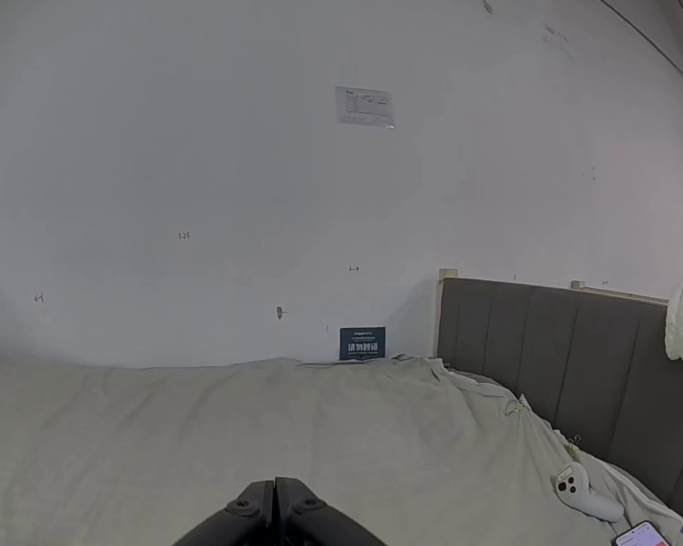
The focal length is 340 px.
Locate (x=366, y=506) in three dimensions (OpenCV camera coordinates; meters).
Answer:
(0.047, 0.322, 0.402)

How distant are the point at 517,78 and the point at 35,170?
218.2 centimetres

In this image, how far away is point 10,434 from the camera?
413 millimetres

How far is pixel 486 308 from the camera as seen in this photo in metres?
0.929

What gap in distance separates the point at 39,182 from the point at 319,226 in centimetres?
114.0

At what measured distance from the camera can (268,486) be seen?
0.093 meters

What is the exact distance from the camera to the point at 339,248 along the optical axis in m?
1.245

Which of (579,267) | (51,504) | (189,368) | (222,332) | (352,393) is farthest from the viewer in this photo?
(579,267)

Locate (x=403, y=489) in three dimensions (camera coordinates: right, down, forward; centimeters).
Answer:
(10.6, 31.9, 44.0)

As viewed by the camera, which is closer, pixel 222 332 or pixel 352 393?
pixel 352 393

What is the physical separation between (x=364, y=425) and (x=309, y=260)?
687mm

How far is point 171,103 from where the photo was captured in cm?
109.4

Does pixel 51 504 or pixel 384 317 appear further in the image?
pixel 384 317

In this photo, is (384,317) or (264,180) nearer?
(264,180)

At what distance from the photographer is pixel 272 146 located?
1185 millimetres

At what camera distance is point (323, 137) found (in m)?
1.227

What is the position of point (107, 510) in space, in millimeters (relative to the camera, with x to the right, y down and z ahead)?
(-319, 323, 311)

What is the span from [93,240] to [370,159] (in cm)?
107.7

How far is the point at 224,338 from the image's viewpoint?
1.150 metres

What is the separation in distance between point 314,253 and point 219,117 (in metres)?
0.622

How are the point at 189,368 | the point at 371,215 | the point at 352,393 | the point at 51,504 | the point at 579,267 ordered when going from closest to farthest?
the point at 51,504
the point at 352,393
the point at 189,368
the point at 371,215
the point at 579,267

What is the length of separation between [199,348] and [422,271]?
887 millimetres

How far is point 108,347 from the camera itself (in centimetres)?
104.8
